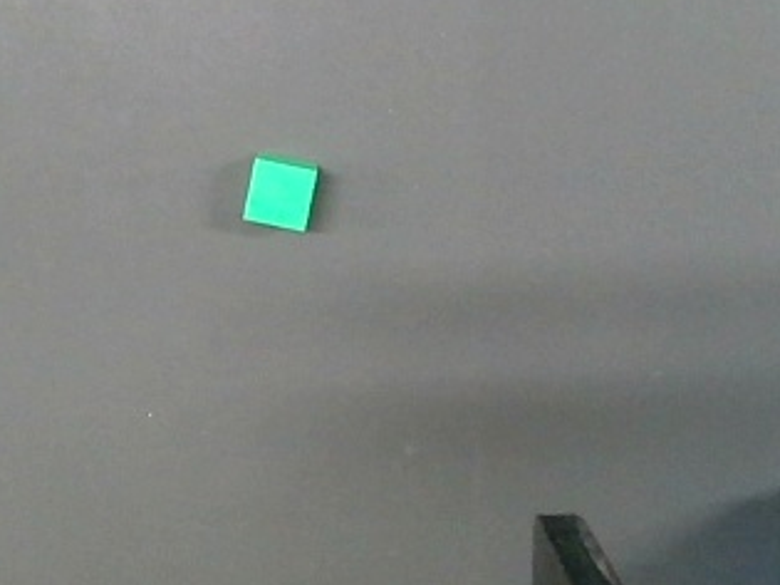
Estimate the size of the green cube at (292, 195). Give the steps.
Real span ≈ 4.3 cm
Edge pixels: (245, 188), (318, 200)
Span in the image = √((318 − 245)² + (200 − 188)²) = 74 px
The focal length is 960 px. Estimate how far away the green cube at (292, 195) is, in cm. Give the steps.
Depth = focal length × real span ÷ span in the image = 960 × 4.3 ÷ 74 = 55.8 cm
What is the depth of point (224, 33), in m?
0.55
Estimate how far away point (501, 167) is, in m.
0.57
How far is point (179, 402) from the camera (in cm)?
58.5
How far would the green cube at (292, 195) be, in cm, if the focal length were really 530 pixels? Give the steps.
Depth = focal length × real span ÷ span in the image = 530 × 4.3 ÷ 74 = 30.8 cm
